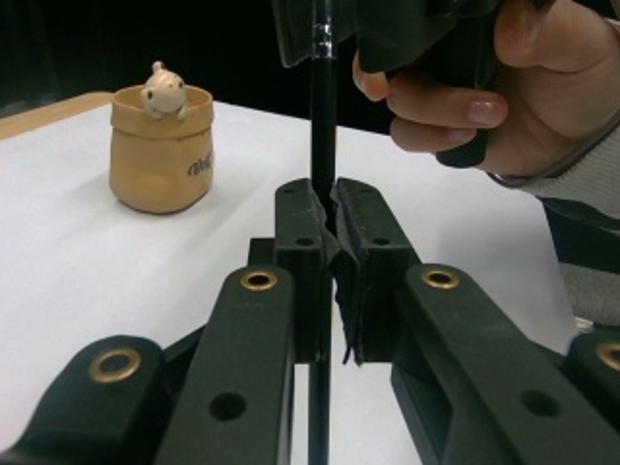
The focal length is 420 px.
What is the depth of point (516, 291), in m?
0.281
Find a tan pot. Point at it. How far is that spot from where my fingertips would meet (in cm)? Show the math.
Where the fingertips would meet: pixel (332, 256), depth: about 11.2 cm
Tan pot: pixel (161, 167), depth: about 29.8 cm
Ahead = object depth - fingertip depth = 29.8 - 11.2 = 18.6 cm
Right of the fingertips: about -10.4 cm
Down from the fingertips: about -5.2 cm
Total distance = sqrt(ahead^2 + right^2 + down^2) = sqrt(18.6^2 + (-10.4)^2 + (-5.2)^2) = 21.9 cm
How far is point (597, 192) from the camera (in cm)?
22.8
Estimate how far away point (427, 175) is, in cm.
43.1
